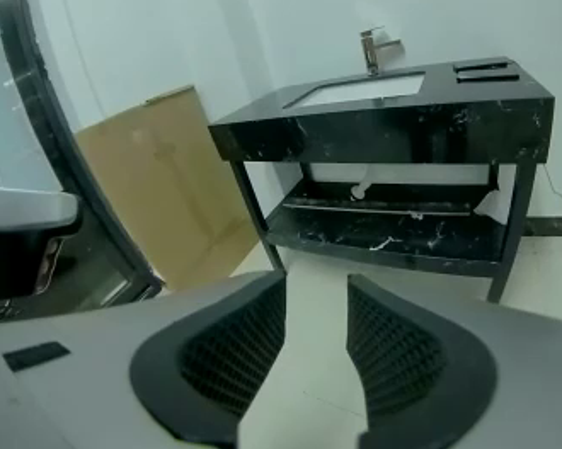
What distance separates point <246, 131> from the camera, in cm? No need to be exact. 78
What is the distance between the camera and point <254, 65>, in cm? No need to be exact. 102
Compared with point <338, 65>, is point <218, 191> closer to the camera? No
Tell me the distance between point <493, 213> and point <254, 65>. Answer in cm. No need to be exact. 116
